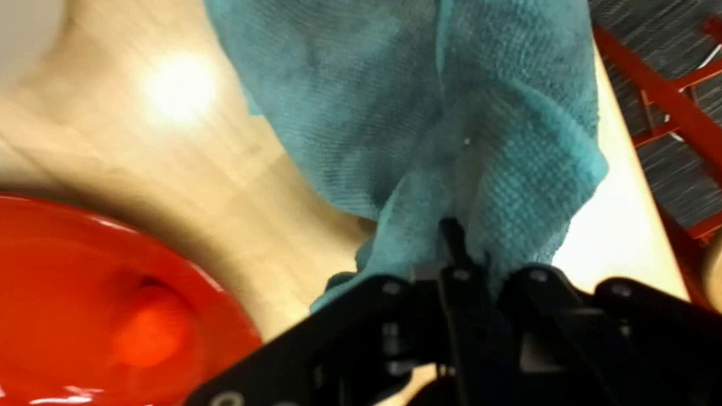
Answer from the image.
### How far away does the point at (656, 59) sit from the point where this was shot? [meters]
1.186 meters

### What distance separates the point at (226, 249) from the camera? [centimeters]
28.4 centimeters

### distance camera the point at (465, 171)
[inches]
6.0 inches

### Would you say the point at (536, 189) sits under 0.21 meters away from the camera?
Yes

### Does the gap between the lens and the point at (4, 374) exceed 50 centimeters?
No

